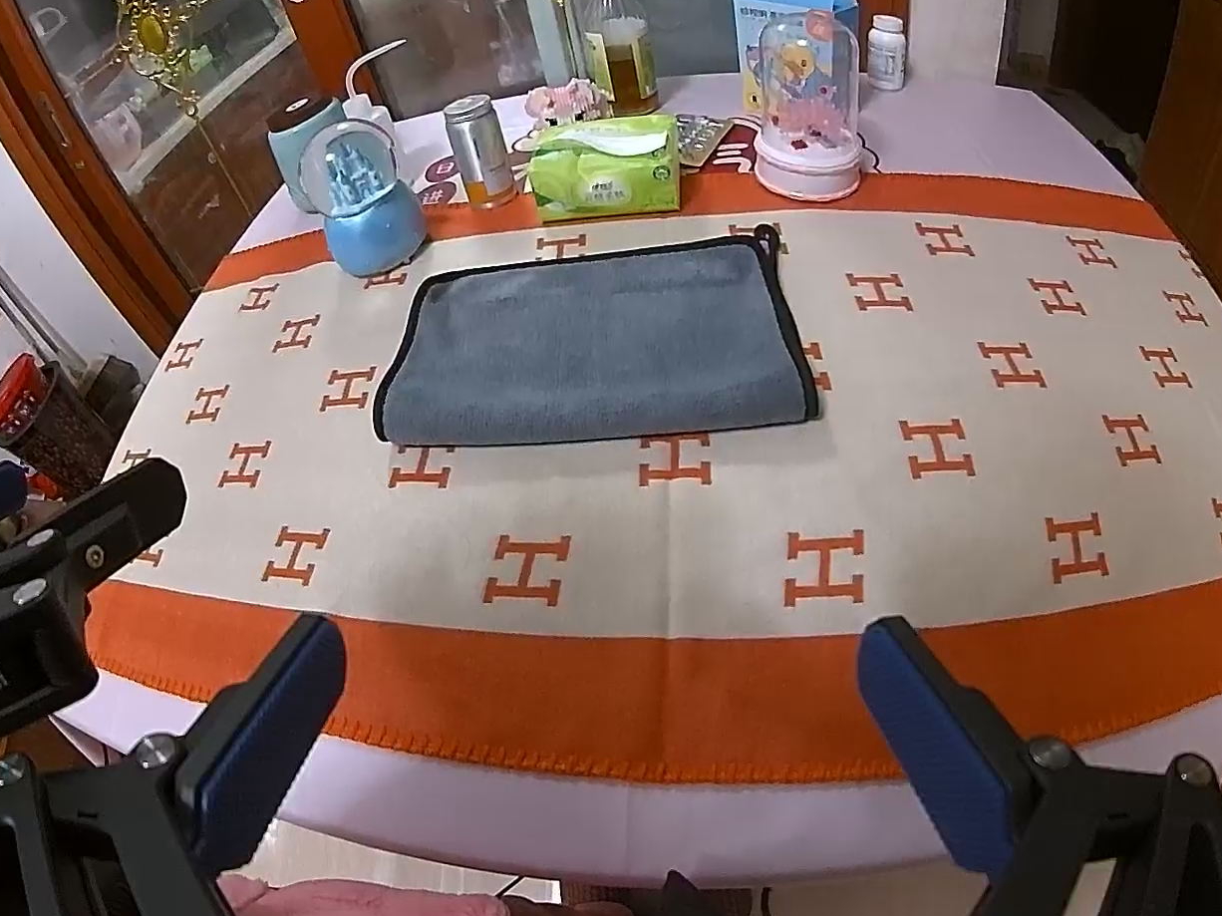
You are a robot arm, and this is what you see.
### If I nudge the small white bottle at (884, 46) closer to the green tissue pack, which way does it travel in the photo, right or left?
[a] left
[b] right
a

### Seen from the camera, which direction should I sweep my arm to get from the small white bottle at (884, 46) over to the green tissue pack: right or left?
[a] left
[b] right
a

